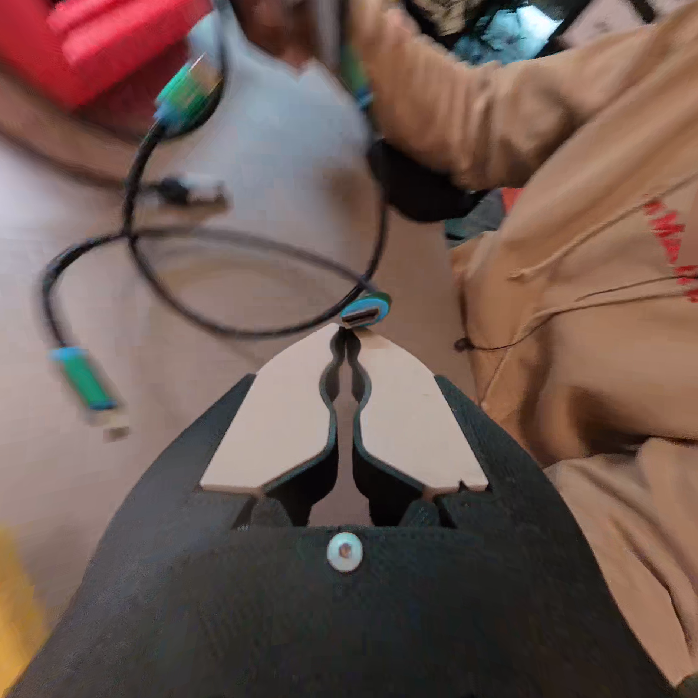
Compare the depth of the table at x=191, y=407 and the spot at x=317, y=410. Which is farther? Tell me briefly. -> Probably the table at x=191, y=407.
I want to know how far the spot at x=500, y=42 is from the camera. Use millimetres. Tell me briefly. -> About 3309 millimeters.
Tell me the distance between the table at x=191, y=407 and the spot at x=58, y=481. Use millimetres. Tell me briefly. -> About 75 millimeters apart.
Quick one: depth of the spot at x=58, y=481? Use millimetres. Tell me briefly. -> I'd say 166 millimeters.
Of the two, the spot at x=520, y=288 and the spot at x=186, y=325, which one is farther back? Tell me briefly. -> The spot at x=520, y=288, I'd say.
